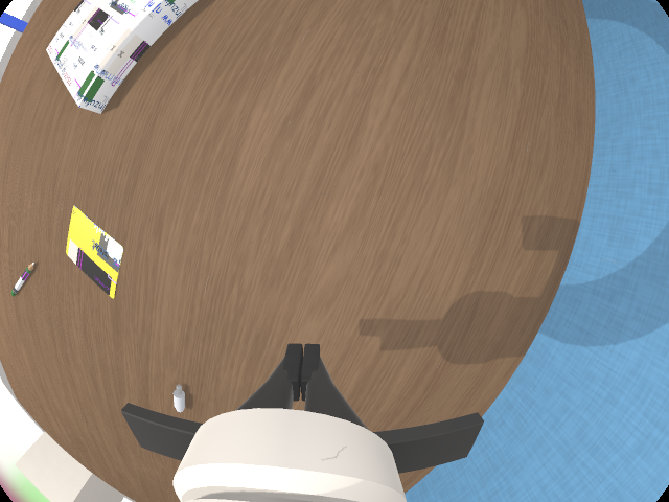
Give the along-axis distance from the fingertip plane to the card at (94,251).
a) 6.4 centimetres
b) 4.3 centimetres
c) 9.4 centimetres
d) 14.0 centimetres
b) 4.3 centimetres
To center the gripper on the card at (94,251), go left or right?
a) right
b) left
b) left
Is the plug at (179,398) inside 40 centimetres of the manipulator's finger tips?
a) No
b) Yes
b) Yes
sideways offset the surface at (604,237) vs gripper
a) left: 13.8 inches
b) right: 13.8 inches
b) right: 13.8 inches
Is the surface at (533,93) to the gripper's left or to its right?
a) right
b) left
a) right
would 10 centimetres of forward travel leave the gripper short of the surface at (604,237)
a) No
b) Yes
a) No
